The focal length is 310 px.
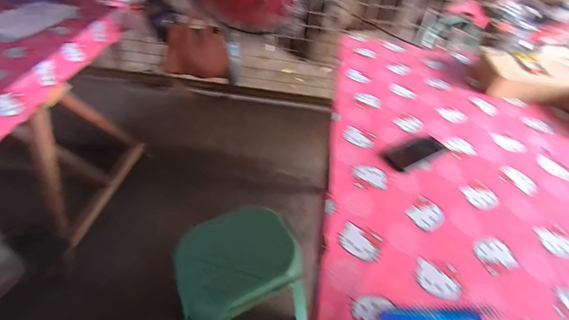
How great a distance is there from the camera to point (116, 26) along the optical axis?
1.312m

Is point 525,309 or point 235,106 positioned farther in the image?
point 235,106

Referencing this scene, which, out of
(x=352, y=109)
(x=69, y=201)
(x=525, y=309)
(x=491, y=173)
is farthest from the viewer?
(x=69, y=201)

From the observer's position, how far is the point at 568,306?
54.0 centimetres

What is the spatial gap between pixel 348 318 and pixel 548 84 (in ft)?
3.194

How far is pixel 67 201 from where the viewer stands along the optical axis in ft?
4.182

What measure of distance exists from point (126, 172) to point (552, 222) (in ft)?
5.386

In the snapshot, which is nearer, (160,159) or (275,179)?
(160,159)

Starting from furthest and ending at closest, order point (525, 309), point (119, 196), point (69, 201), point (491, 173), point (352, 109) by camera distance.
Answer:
point (119, 196) > point (69, 201) > point (352, 109) > point (491, 173) > point (525, 309)

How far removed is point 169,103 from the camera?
152.6cm

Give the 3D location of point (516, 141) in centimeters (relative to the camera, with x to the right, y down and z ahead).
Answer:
(65.3, -5.2, 86.2)

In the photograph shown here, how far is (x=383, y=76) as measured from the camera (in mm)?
1082

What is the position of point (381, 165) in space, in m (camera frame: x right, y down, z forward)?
(0.242, 0.014, 0.767)

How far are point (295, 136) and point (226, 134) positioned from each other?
1.365 ft

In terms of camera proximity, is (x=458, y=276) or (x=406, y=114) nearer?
(x=458, y=276)

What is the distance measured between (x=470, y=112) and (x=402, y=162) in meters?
0.358

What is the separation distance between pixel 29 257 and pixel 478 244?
4.880ft

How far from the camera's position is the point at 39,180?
1.187 metres

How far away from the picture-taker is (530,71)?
1001 mm

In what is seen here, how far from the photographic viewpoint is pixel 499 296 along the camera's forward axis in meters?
0.547

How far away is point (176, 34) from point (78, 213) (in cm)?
84.3

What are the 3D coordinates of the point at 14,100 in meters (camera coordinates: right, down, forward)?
(-0.772, -0.171, 0.913)

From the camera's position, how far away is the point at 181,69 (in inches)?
56.52
